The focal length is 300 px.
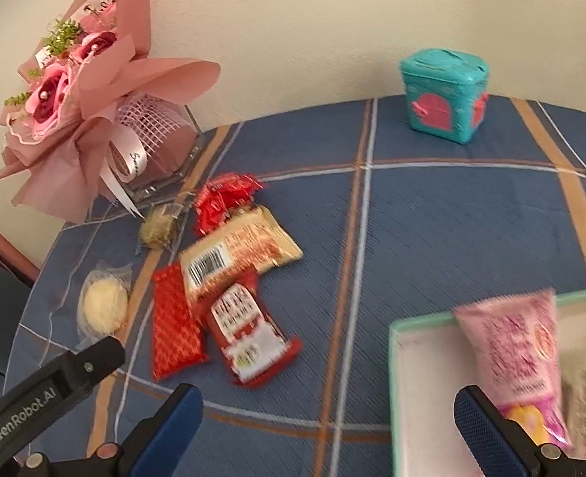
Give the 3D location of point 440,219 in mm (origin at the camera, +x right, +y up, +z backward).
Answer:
(117, 19, -223)

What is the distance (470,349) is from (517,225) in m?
0.12

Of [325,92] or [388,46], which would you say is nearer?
[388,46]

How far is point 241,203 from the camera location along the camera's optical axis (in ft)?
0.91

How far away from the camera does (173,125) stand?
30.0 cm

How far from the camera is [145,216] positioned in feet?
1.10

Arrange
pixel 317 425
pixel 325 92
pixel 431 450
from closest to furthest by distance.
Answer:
1. pixel 431 450
2. pixel 317 425
3. pixel 325 92

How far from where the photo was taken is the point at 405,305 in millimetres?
192

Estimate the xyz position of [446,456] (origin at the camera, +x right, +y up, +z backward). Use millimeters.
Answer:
(85, -119, -121)

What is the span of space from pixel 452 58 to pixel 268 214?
24.3 cm

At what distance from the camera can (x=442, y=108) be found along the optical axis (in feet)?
0.85

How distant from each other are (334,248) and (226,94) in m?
0.33

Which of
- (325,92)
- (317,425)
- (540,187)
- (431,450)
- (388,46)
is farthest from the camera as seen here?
(325,92)

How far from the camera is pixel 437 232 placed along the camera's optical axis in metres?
0.22

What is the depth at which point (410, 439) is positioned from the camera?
0.446ft

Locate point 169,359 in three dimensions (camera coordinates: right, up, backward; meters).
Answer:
(-0.102, -0.092, -0.216)

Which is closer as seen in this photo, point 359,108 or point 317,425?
point 317,425

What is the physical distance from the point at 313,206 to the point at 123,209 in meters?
0.34

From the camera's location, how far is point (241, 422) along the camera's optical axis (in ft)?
0.59

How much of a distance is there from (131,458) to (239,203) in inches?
9.39

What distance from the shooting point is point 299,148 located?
1.136ft

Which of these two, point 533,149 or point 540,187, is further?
point 533,149

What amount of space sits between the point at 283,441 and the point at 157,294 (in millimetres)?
183
